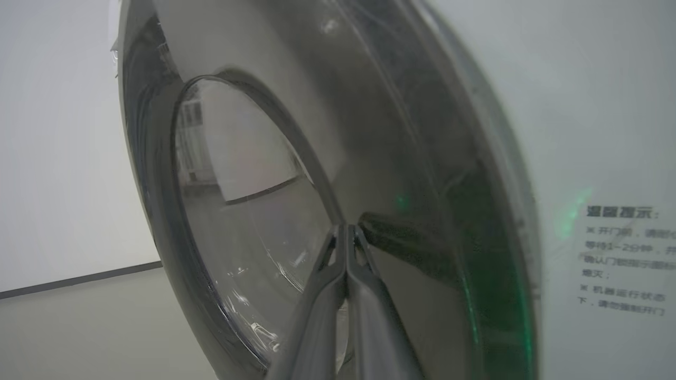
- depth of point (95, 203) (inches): 43.3
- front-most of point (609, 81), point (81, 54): point (609, 81)
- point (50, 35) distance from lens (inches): 38.7
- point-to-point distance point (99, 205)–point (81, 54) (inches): 25.4
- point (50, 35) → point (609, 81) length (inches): 65.2
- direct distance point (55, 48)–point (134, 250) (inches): 35.6
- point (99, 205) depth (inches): 43.6
